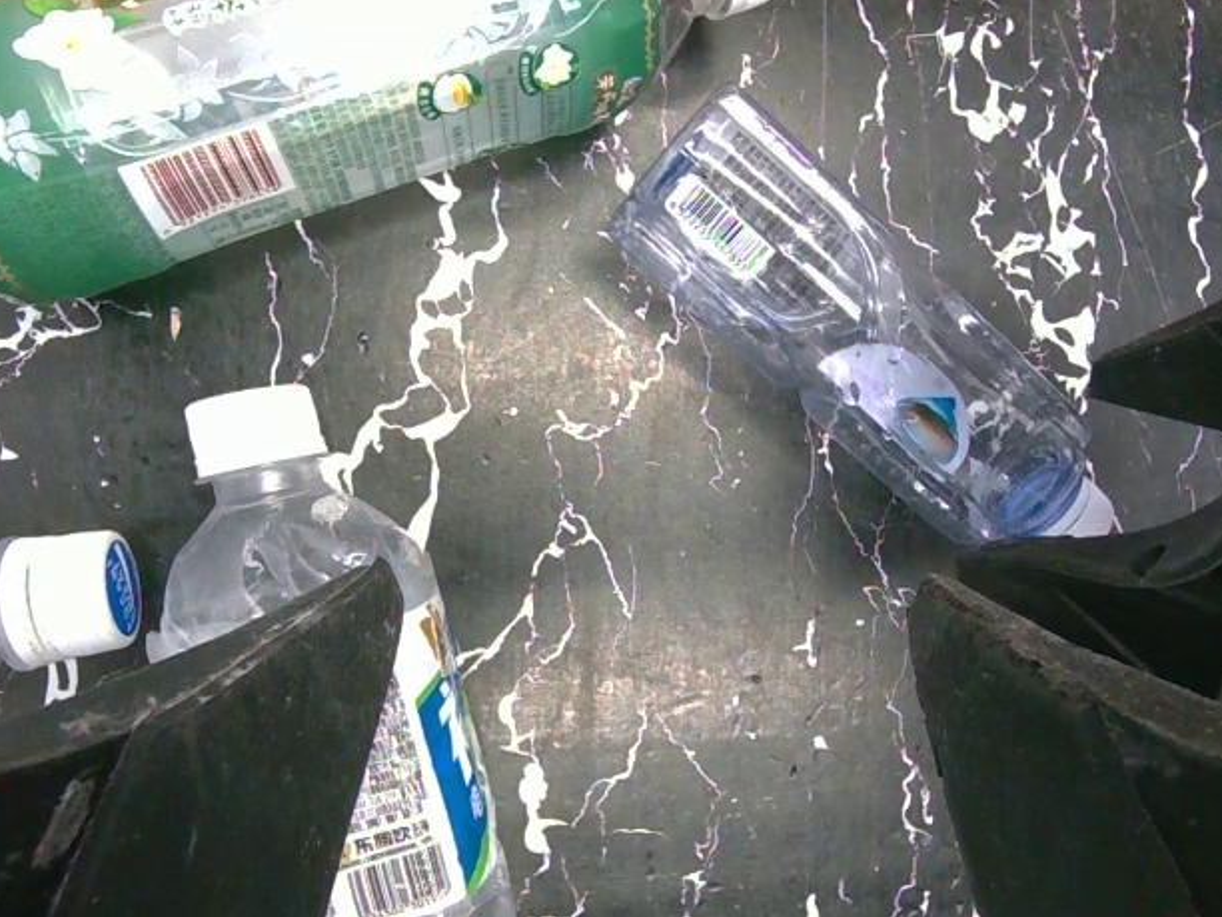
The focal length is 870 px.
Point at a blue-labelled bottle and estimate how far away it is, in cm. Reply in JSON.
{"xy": [743, 232], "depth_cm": 22.5}
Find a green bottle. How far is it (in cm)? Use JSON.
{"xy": [108, 132], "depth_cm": 18.4}
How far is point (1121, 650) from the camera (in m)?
0.209
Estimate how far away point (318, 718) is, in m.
0.116
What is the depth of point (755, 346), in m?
0.254
